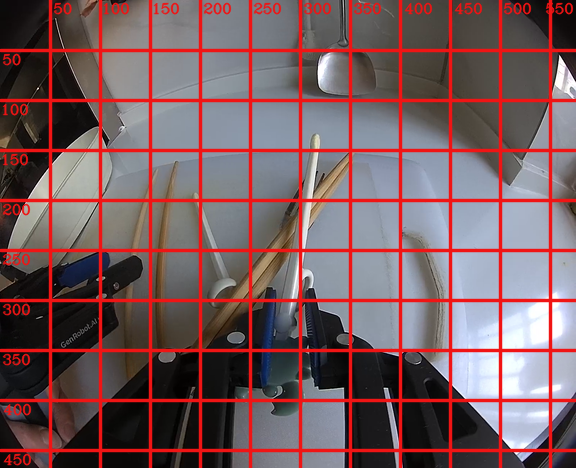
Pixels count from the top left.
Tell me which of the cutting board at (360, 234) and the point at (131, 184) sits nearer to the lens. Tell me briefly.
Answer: The cutting board at (360, 234), I think.
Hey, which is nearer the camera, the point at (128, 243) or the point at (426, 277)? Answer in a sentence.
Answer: I'd say the point at (426, 277).
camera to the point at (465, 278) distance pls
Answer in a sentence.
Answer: Its depth is about 5.3 inches.
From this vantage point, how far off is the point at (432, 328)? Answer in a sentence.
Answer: That's 4.5 inches.
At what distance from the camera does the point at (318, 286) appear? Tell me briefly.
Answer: Close to 5.3 inches.
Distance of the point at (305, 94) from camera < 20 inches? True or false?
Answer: True
